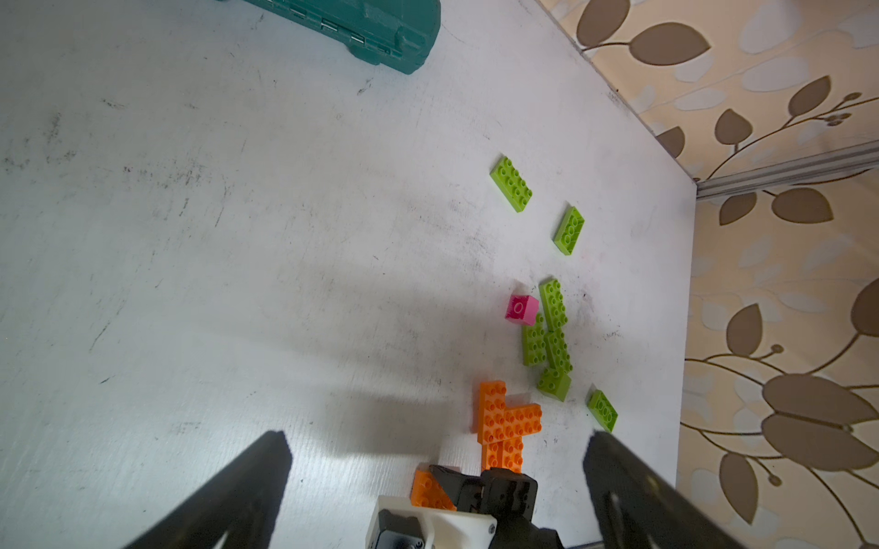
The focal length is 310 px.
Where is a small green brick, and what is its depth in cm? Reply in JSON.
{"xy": [505, 174], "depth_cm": 38.2}
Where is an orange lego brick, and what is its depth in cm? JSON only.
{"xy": [428, 496], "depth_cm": 31.1}
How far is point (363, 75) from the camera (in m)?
0.304
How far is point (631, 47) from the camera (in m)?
0.512
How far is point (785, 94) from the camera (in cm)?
52.5
